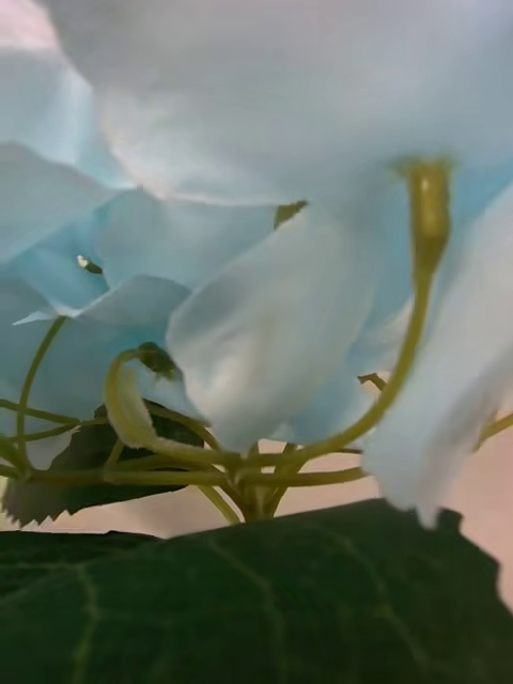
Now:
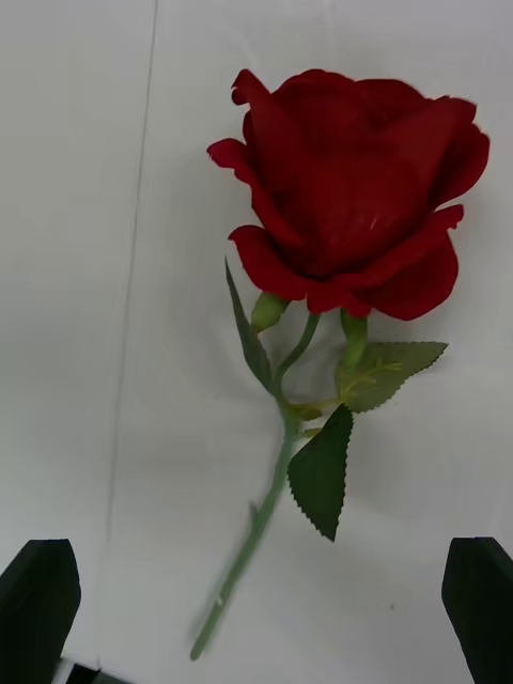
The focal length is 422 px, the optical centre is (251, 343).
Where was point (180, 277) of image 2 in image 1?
out of view
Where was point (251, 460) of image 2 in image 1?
out of view
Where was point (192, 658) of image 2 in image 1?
out of view
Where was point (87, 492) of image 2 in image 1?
out of view
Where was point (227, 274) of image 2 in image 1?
out of view
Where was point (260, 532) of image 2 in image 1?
out of view
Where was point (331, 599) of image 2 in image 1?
out of view
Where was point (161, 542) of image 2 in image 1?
out of view
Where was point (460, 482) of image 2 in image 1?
out of view
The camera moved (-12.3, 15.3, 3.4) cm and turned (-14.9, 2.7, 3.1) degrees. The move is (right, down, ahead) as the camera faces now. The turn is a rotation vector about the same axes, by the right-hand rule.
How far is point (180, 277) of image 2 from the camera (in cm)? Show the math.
Same point in image 1: out of view, so can't triangulate
Estimated depth: about 19.7 cm
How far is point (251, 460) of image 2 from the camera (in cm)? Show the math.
Same point in image 1: out of view, so can't triangulate
Estimated depth: about 21.4 cm
